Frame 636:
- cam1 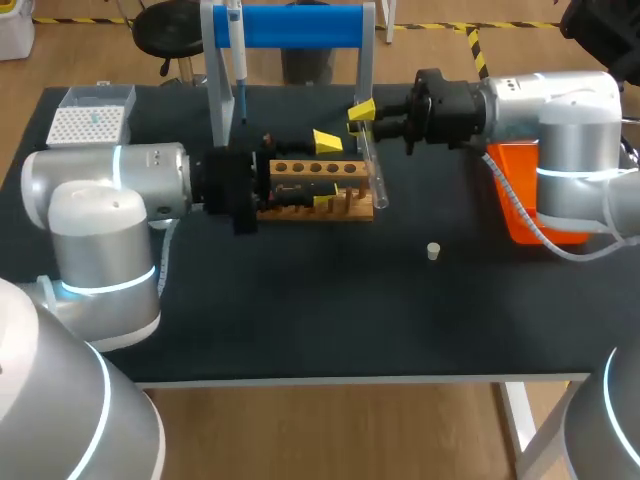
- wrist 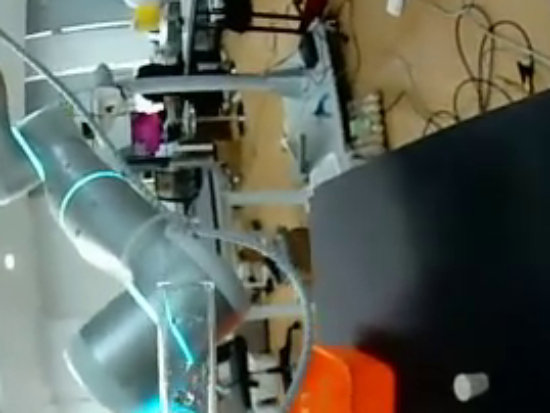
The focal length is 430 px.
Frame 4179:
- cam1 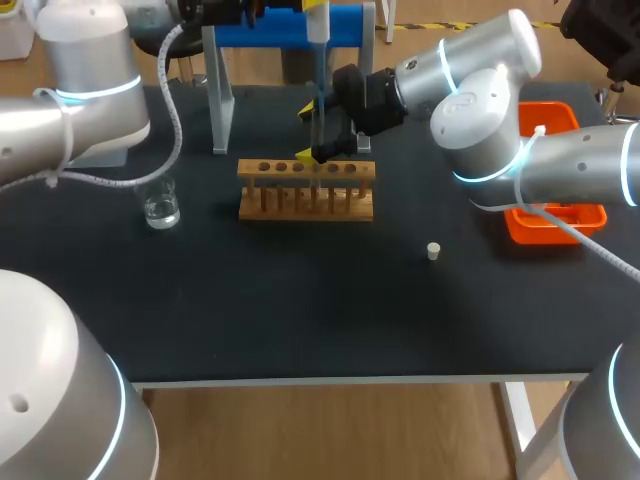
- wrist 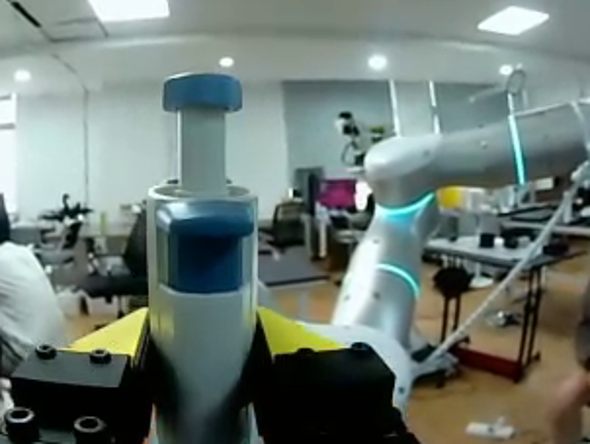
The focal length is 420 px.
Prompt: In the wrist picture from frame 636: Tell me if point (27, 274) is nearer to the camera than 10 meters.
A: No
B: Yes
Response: B

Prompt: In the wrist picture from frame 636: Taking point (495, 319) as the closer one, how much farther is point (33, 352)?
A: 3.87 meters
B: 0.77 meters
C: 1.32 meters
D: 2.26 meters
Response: A

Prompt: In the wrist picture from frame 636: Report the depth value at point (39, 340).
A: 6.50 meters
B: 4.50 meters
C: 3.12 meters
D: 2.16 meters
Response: B

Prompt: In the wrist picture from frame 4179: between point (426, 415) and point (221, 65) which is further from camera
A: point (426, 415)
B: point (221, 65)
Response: B

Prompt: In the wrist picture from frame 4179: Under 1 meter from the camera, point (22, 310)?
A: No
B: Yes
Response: A

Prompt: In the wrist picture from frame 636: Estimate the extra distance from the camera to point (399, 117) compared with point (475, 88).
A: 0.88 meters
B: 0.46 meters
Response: B

